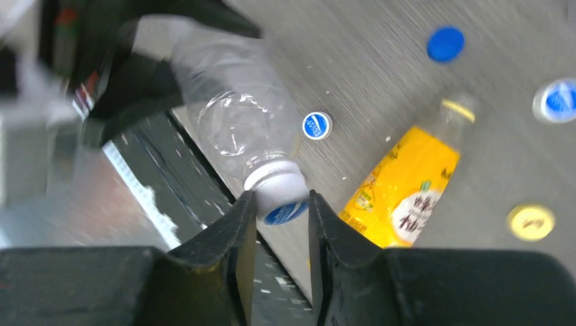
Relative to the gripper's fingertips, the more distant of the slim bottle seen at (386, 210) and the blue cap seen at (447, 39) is the blue cap.
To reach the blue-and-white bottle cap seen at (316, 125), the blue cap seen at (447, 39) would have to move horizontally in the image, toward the left.
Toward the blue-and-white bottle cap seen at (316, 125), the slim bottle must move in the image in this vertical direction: up.
